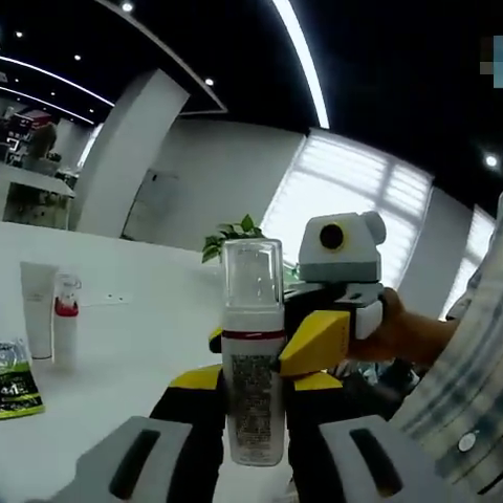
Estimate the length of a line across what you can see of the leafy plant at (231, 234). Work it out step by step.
Real size: about 28.6 cm
Edges: (204, 247), (254, 225)
Size in the image = sqrt((254 - 204)^2 + (247 - 225)^2) = 55 px
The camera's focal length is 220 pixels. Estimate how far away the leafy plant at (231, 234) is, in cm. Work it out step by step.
Distance = focal length * real size / size in the image = 220 * 28.6 / 55 = 114.4 cm
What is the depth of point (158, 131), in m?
2.29
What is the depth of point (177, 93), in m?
2.14
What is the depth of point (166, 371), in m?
0.38
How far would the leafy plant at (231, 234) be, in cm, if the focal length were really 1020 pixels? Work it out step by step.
Distance = focal length * real size / size in the image = 1020 * 28.6 / 55 = 530.4 cm
